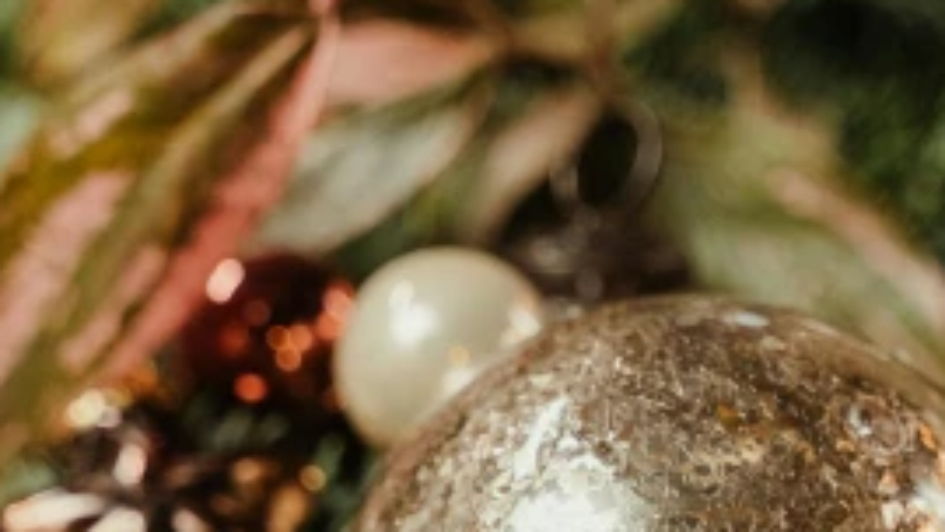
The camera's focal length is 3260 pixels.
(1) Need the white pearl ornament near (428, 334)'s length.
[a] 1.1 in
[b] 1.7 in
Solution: [a] 1.1 in
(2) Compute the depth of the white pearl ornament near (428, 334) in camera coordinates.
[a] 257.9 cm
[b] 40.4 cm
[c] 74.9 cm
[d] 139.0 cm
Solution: [b] 40.4 cm
